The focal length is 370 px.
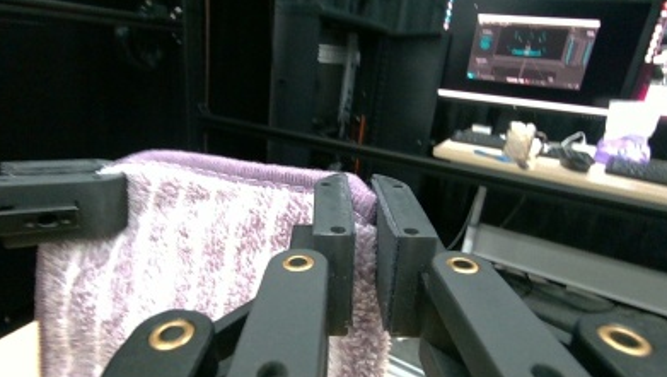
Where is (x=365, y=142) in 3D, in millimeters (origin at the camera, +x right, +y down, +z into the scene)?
(177, -251, 2037)

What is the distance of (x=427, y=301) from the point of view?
7.6cm

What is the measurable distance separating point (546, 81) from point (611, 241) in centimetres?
84.8

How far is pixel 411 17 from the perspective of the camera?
182.5cm

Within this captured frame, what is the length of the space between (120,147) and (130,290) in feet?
4.246

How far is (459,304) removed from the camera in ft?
0.198

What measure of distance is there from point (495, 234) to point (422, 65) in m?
0.746

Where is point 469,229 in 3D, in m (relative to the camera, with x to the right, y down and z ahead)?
(0.555, 0.167, 1.511)

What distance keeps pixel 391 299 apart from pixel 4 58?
1.242 meters

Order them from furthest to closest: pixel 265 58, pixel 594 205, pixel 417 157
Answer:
pixel 265 58 > pixel 417 157 > pixel 594 205

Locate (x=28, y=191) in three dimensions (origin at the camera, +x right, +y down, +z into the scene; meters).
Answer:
(-0.105, 0.001, 0.125)

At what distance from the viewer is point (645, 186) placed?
0.971 meters

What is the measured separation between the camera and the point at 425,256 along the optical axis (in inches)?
3.09

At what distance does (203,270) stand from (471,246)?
153.9 cm

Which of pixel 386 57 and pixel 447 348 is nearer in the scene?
pixel 447 348

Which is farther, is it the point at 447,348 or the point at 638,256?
the point at 638,256

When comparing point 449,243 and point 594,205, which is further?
point 449,243

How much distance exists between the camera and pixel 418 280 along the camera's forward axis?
0.079 meters

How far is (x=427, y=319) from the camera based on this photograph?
76 millimetres

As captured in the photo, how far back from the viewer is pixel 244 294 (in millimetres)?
135

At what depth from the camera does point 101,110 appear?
116.0 centimetres

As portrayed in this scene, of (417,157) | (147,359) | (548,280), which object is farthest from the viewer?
(548,280)

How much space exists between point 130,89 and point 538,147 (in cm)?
132.7
